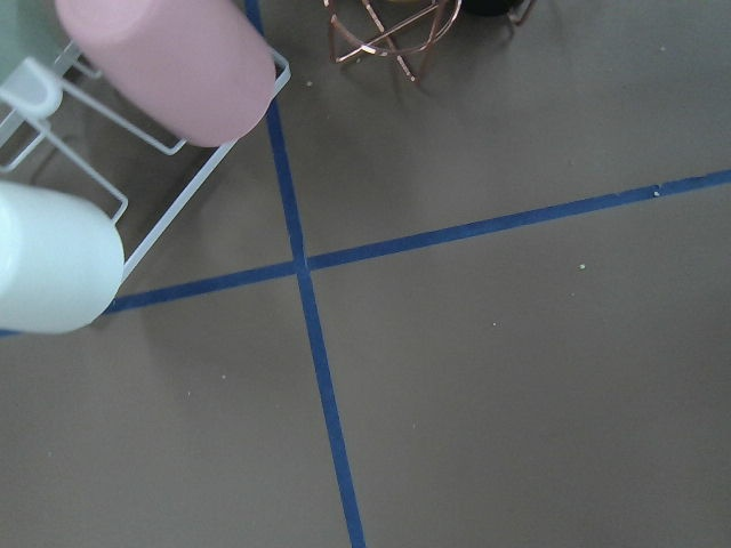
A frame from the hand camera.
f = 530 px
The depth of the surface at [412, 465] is 36 centimetres.
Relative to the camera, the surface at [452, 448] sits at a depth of 36 centimetres.
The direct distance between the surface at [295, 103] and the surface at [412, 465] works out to 26 centimetres.
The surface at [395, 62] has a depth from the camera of 38 centimetres.
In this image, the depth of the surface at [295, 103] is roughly 37 centimetres.
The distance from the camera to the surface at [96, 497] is 35 centimetres.
